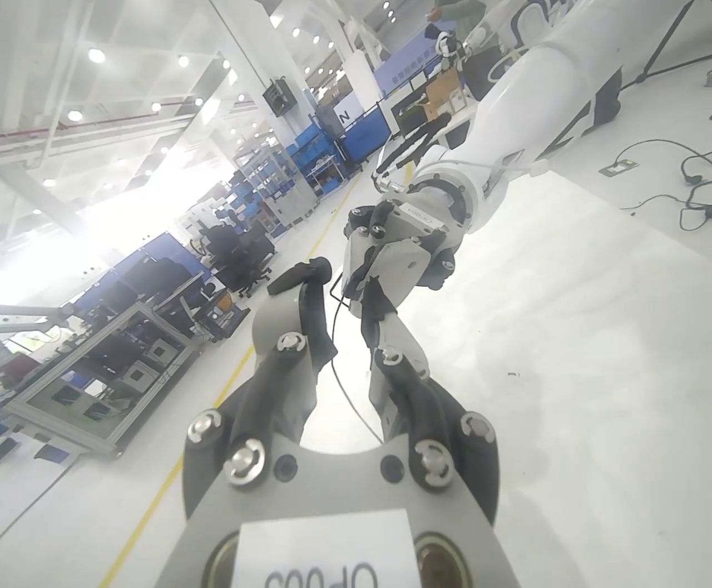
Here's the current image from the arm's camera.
So is the surface at <136, 143> further from the camera than 300 centimeters, would you say? -> yes
Is distance camera to the surface at <59, 125> smaller than 900 centimeters? -> yes
How far away does the surface at <602, 297> sit from the point where this was shot? -> 29 centimeters
What distance separates the surface at <602, 297> from the surface at <136, 143>? -> 722 centimeters
Camera distance of the surface at <57, 367>? -> 218 centimeters
Tell me if the surface at <549, 201> is beyond 100 centimeters from the camera. -> no
Distance of the surface at <598, 136> from the lens? -> 178 centimeters
